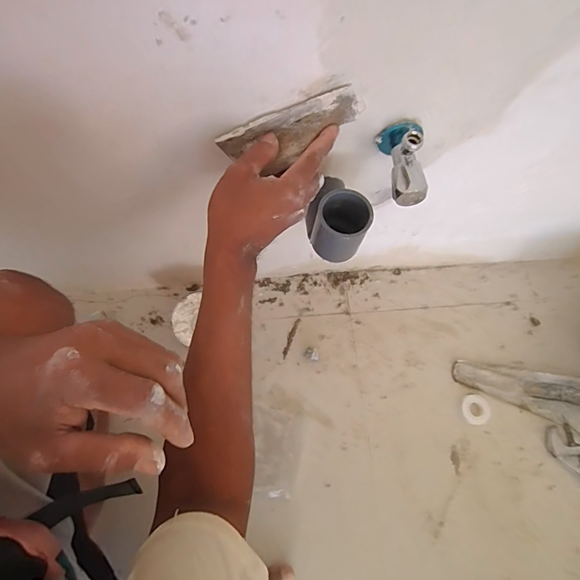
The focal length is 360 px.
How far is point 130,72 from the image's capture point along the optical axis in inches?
11.33

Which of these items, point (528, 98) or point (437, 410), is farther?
point (437, 410)

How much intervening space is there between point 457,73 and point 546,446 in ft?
2.137

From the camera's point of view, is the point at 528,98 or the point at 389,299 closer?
the point at 528,98

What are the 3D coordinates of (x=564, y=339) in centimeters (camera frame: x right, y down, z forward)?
(54.4, 9.9, 71.9)

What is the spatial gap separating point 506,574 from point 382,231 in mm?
592

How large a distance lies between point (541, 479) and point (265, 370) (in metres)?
0.521

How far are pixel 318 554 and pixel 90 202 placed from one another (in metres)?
0.635

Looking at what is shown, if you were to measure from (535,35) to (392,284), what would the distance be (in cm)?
50.0

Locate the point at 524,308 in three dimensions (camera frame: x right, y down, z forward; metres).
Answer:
(0.480, 0.038, 0.745)

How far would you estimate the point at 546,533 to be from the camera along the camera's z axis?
609 mm

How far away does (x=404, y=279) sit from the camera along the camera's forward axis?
760 mm

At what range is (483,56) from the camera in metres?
0.309

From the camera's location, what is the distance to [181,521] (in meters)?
0.282

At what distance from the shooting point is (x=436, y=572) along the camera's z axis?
1.927ft

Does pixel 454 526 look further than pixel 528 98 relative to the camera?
Yes

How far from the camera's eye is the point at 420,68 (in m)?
0.316

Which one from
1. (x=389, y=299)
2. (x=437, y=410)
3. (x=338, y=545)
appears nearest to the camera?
(x=338, y=545)

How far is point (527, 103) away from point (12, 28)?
43.9 centimetres

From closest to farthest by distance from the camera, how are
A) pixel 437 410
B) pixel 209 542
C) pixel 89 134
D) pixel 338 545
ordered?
pixel 209 542
pixel 89 134
pixel 338 545
pixel 437 410

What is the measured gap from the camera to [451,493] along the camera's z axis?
626 mm

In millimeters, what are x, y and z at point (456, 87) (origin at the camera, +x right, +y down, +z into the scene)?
(154, -188, 337)

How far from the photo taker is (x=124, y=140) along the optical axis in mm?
358
